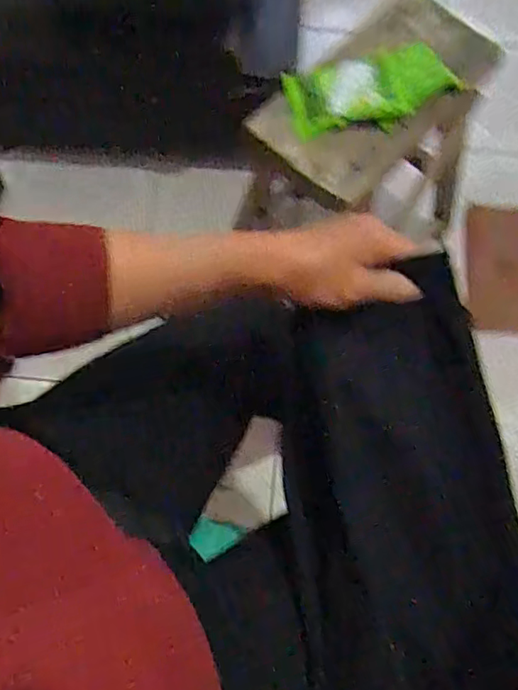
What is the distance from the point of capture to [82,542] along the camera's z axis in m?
0.27

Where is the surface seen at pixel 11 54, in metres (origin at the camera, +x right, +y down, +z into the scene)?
(-0.391, -0.460, 0.873)

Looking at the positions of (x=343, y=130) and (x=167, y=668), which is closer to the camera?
(x=167, y=668)

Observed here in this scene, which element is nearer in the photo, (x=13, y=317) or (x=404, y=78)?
(x=13, y=317)

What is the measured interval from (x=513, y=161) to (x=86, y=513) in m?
1.19

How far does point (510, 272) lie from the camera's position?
3.615ft

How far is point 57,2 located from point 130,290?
2.341 feet

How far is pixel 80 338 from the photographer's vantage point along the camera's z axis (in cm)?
37.1

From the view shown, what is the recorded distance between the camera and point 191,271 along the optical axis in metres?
0.36

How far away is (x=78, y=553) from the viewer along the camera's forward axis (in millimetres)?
260

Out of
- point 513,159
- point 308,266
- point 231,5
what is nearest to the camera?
point 308,266

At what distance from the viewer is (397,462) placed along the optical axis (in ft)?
1.60

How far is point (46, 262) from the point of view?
1.114ft

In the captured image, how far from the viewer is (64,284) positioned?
1.140ft

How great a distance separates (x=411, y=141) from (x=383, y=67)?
98 millimetres

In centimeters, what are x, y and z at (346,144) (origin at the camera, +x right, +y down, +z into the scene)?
(11.3, -26.0, 71.4)

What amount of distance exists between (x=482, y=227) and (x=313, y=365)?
0.79 m

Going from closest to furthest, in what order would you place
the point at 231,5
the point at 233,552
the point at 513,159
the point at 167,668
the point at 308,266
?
the point at 167,668 < the point at 308,266 < the point at 233,552 < the point at 231,5 < the point at 513,159

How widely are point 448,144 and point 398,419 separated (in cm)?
54.4

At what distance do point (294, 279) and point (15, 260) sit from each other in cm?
17.6

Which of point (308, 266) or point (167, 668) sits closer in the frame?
point (167, 668)

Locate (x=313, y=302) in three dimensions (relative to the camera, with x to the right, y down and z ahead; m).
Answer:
(0.039, -0.030, 0.391)

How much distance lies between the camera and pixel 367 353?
503 millimetres
